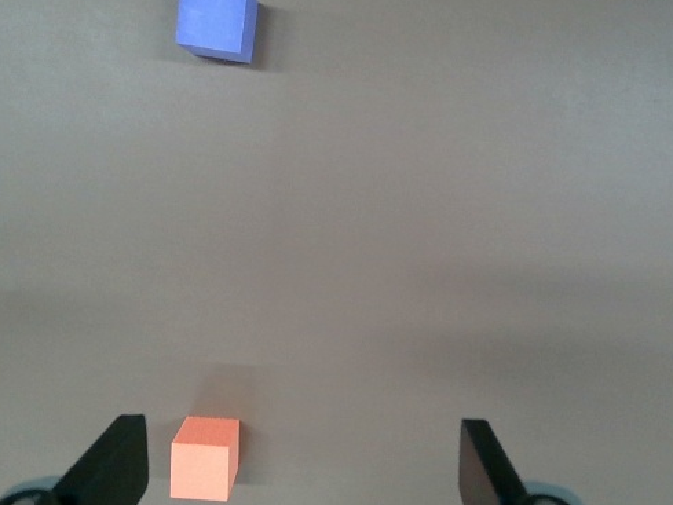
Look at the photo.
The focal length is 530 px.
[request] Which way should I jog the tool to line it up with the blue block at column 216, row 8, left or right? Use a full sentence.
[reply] The side of the gripper that the blue block at column 216, row 8 is on is the left.
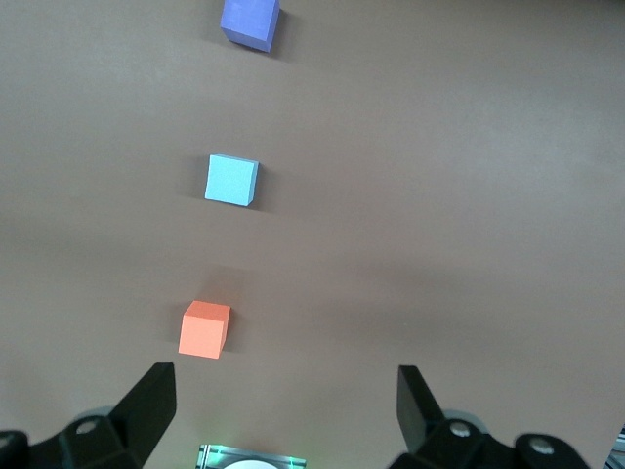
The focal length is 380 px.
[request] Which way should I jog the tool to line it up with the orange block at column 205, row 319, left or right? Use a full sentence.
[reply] The side of the gripper that the orange block at column 205, row 319 is on is the left.
